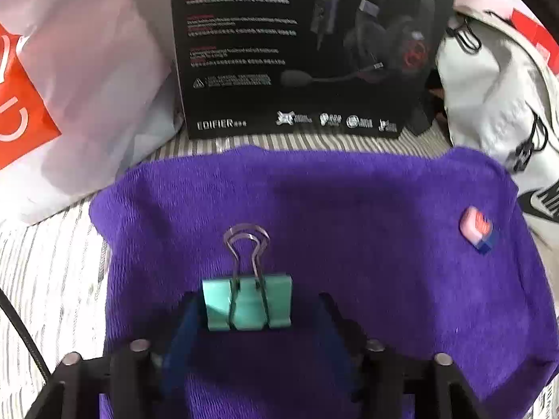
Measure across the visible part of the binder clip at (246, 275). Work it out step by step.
True span ≈ 5.8 cm
Edges: (246, 223), (247, 330)
Apparent span = √((247 - 246)² + (330 - 223)²) = 107 px
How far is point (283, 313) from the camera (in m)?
0.116
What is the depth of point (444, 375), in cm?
5.0
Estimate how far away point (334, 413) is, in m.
0.096
